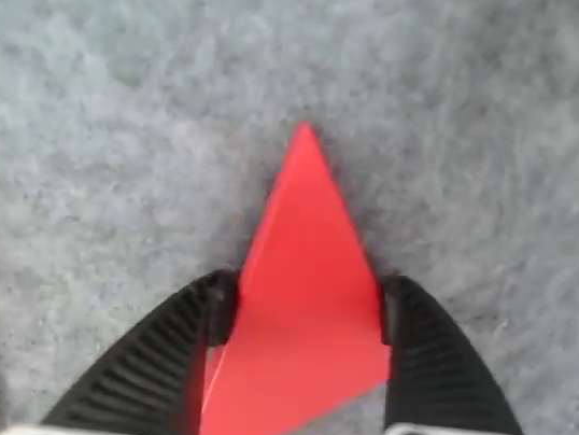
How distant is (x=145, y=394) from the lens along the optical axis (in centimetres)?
8.4

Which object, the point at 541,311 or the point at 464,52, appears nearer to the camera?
the point at 464,52

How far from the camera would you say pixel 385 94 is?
107 millimetres

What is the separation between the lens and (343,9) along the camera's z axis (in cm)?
10.1

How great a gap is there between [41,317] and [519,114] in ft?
0.41

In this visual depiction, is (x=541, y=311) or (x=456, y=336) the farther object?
(x=541, y=311)

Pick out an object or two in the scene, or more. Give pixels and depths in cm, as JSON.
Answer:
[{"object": "red triangle", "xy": [301, 271], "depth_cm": 11.2}]

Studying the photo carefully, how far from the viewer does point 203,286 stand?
0.11 meters

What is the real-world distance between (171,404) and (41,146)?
0.06 meters

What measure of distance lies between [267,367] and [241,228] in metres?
0.04

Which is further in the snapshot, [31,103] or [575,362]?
[575,362]

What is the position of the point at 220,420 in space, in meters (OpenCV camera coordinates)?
(-0.018, 0.052, 0.128)

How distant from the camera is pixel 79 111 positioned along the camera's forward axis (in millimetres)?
105

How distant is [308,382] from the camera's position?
12.5 centimetres

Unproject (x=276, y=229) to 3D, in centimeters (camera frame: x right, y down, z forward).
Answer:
(-0.3, 0.3, 10.7)

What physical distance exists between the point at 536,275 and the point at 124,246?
102mm

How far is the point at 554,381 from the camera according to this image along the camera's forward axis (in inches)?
5.38

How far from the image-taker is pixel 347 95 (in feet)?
0.35
